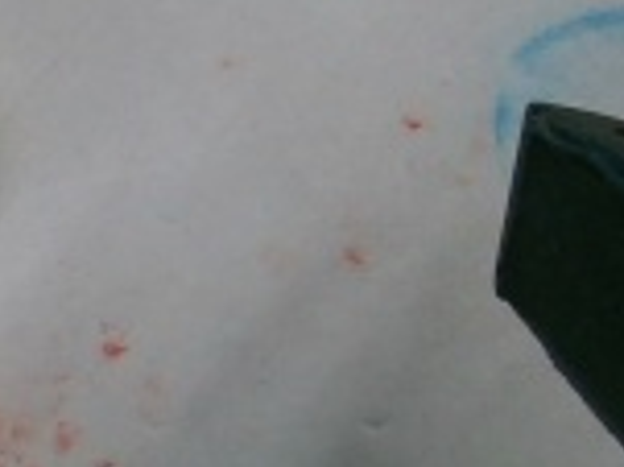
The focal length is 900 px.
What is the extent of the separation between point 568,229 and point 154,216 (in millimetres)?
90

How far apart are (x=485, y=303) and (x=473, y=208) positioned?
0.058 feet

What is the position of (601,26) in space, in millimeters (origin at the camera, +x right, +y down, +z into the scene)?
(51, -38, 175)

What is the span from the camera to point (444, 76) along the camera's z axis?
176 mm

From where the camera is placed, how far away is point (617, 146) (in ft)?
0.320

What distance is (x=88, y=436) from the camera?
5.92 inches

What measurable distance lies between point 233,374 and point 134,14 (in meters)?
0.090

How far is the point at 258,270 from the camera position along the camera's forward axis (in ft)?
0.529

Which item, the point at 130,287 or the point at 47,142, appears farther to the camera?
the point at 47,142

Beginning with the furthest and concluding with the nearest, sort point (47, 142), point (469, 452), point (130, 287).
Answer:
point (47, 142)
point (130, 287)
point (469, 452)

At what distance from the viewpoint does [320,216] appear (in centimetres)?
16.5

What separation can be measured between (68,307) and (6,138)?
0.046 meters

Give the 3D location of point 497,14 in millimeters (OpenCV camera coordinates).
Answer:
(34, -42, 181)

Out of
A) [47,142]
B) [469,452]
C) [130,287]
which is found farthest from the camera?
[47,142]

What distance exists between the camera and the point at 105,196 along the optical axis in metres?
0.174

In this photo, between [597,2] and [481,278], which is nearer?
[481,278]

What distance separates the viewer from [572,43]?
17.5 centimetres

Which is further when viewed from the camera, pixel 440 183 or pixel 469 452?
pixel 440 183

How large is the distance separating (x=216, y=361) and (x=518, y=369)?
4.8 cm

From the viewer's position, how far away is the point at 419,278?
0.156 metres

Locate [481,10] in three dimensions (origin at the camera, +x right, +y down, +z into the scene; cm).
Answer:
(3.2, -4.3, 18.2)

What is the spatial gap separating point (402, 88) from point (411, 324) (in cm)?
4.8

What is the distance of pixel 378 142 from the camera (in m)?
0.171
